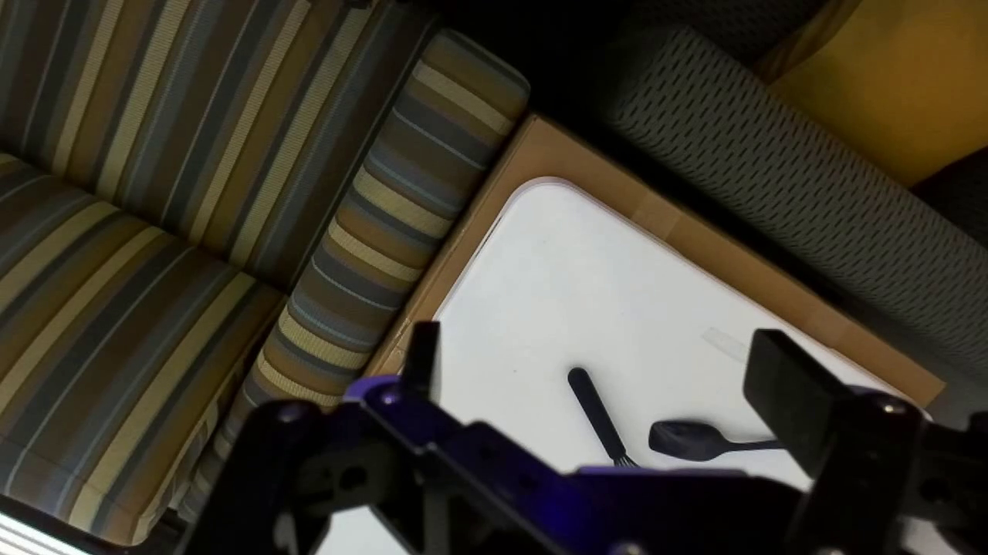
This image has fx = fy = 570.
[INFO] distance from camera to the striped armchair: 84.3 cm.
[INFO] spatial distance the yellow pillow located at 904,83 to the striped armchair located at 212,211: 90.8 cm.
